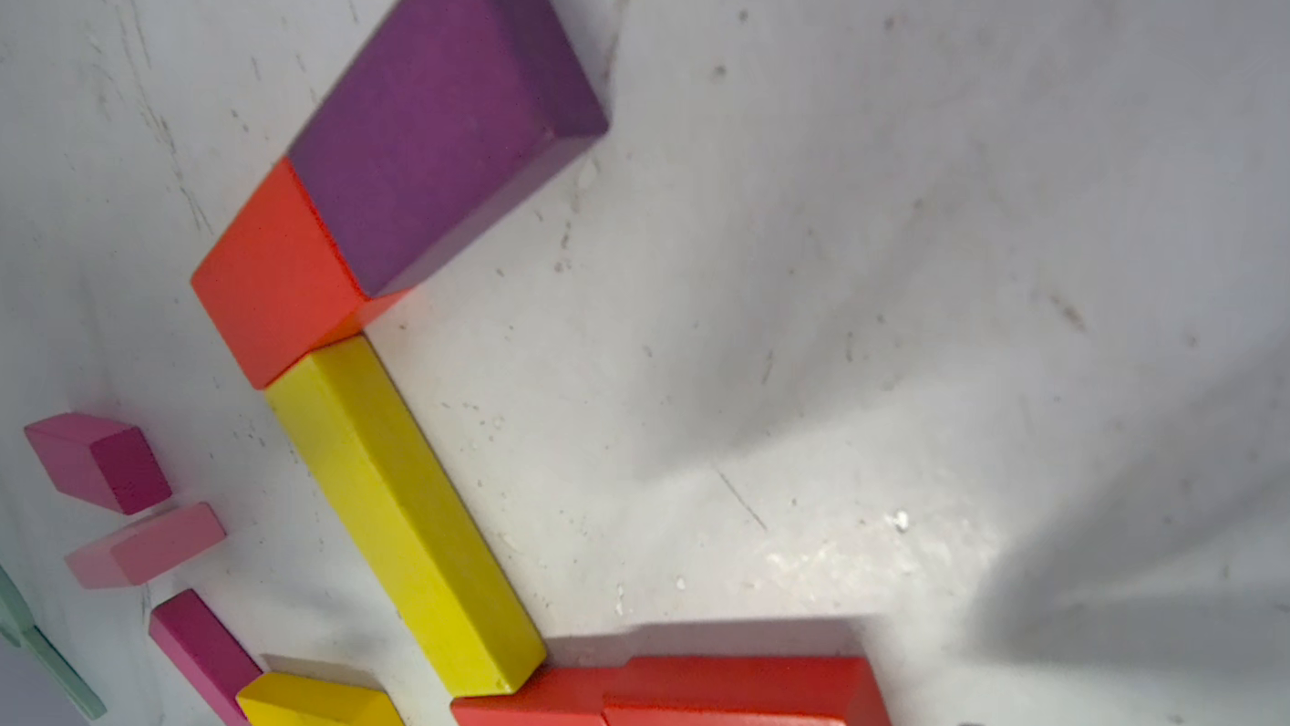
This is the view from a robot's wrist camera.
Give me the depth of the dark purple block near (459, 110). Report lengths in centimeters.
~9.4 cm.
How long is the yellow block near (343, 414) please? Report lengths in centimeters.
~8.8 cm.
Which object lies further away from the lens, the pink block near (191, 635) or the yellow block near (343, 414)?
The pink block.
